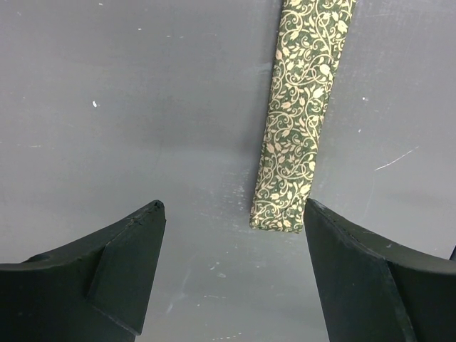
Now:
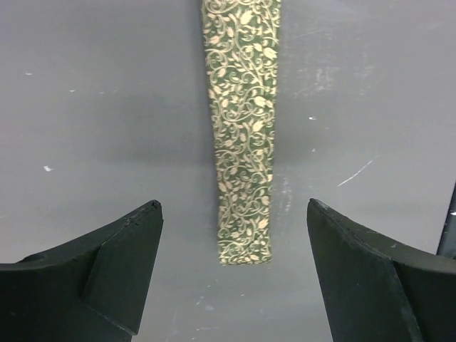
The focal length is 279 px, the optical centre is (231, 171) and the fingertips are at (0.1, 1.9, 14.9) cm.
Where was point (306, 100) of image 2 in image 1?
[363, 80]
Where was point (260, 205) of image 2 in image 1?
[306, 170]
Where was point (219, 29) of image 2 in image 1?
out of view
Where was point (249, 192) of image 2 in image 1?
[298, 155]
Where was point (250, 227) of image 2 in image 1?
[292, 190]
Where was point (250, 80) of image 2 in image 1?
[320, 47]
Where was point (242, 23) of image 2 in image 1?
out of view
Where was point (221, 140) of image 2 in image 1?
[279, 101]
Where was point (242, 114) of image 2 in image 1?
[305, 79]
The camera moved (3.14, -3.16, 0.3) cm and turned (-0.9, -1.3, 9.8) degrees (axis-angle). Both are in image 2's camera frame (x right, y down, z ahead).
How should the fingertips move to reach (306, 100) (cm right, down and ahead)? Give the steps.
In image 1: (363, 80)
Lens distortion: small
Without the rotation = (363, 80) rotated by (0.9, 1.3, -9.8) degrees = (353, 52)
Parallax in y = 52 − 100 = -48 px
Pixels from centre = 52 − 171 = -119 px
Depth = (focal length × move down − pixels from centre × move ahead) / parallax = (279 × (-3.16) − (-119) × 0.3) / (-48) = (-881.64 − (-35.7)) / (-48) = -845.94 / (-48) = 17.6 cm
Right of the camera = (x − centre x) × depth / focal length = (306 − 231) × 17.6 / 279 = 4.7 cm
Down from the camera = (y − centre y) × depth / focal length = (100 − 171) × 17.6 / 279 = -4.5 cm
Offset = (right, down, depth) − fingertips = (4.7, -4.5, 17.6) − (0.1, 1.9, 14.9) = (4.6, -6.4, 2.7) cm
Between the fingers? no
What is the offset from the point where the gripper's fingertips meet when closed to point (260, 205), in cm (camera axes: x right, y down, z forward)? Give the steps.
In image 1: (306, 170)
Lens distortion: small
Without the rotation = (306, 170) rotated by (0.9, 1.3, -9.8) degrees = (311, 152)
Parallax in y = 152 − 205 = -53 px
Pixels from centre = 152 − 171 = -19 px
Depth = (focal length × move down − pixels from centre × move ahead) / parallax = (279 × (-3.16) − (-19) × 0.3) / (-53) = (-881.64 − (-5.7)) / (-53) = -875.94 / (-53) = 16.5 cm
Right of the camera = (x − centre x) × depth / focal length = (260 − 231) × 16.5 / 279 = 1.7 cm
Down from the camera = (y − centre y) × depth / focal length = (205 − 171) × 16.5 / 279 = 2.0 cm
Offset = (right, down, depth) − fingertips = (1.7, 2.0, 16.5) − (0.1, 1.9, 14.9) = (1.6, 0.1, 1.6) cm
Between the fingers? maybe
